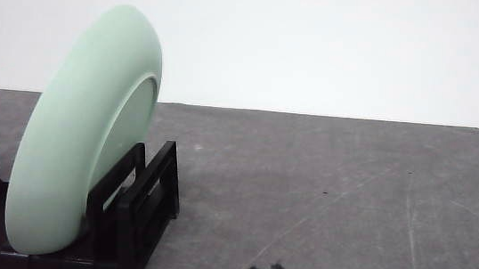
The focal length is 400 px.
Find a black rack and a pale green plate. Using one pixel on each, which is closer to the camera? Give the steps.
Black rack: at (109, 256), depth ≈ 30.7 cm
Pale green plate: at (92, 113), depth ≈ 23.7 cm
Comparison: 23.7 < 30.7
Closer: pale green plate
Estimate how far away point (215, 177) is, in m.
0.475
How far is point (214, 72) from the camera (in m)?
0.683
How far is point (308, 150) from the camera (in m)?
0.568
